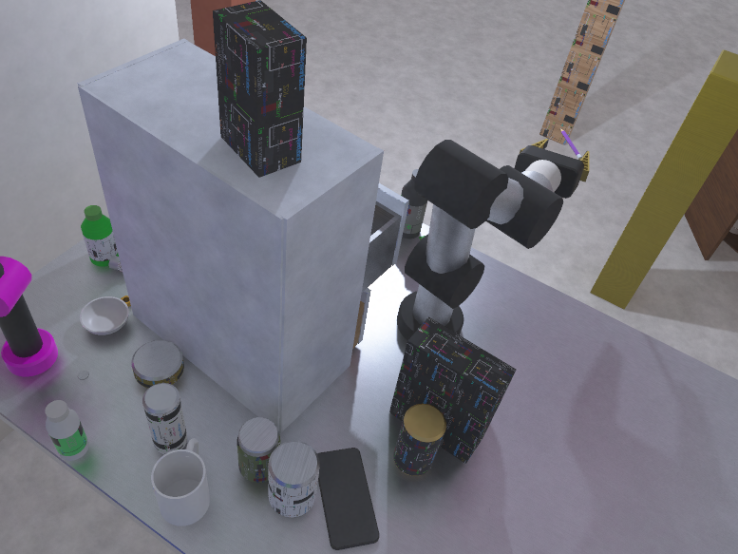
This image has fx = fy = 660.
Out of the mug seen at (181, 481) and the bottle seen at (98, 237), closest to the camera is the mug.
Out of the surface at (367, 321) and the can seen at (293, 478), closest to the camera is the can seen at (293, 478).
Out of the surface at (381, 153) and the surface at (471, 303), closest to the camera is the surface at (381, 153).
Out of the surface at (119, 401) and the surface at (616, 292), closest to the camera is the surface at (119, 401).
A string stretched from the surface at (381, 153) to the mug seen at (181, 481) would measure 59.2 cm.
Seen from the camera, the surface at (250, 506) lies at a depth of 100.7 cm.
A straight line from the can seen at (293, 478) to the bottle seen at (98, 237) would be 62.3 cm long.
